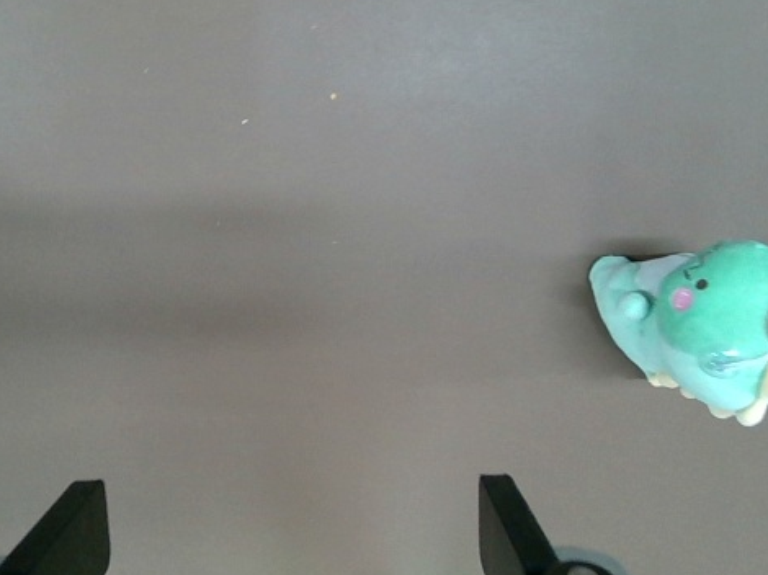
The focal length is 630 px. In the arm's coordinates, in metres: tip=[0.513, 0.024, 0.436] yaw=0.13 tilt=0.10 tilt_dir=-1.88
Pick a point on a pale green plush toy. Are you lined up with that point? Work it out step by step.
Pale green plush toy: at (718, 322)
Going straight down, the gripper lands at: (339, 227)
Error right in the picture ≈ 0.267 m
Error up in the picture ≈ -0.043 m
Picture right, in the arm's axes = (cos(yaw), sin(yaw)) = (cos(0.13), sin(0.13)) = (0.992, 0.130)
Picture up, in the arm's axes = (-sin(yaw), cos(yaw)) = (-0.130, 0.992)
Move = error right × picture right + error up × picture up = 0.267 × (0.992, 0.130) + (-0.043) × (-0.130, 0.992) = (0.270, -0.008) m
New position = tip + move = (0.513, 0.024) + (0.270, -0.008) = (0.783, 0.016) m
Distance to move = √(0.270² + (-0.008)²) = 0.270 m
Lined up (within 0.02 m)? 0.270 ≥ 0.02, so no
